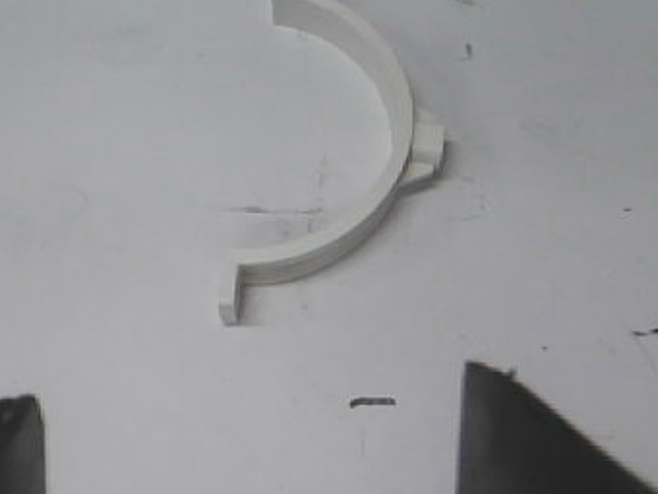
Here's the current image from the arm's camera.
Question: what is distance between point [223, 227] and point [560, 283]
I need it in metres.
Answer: 0.122 metres

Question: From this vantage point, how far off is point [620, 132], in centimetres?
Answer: 37.4 centimetres

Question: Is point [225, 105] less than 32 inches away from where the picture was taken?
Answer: yes

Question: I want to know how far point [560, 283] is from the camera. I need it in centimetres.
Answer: 34.9 centimetres

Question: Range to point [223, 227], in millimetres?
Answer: 354 millimetres

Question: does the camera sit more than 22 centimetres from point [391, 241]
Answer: yes

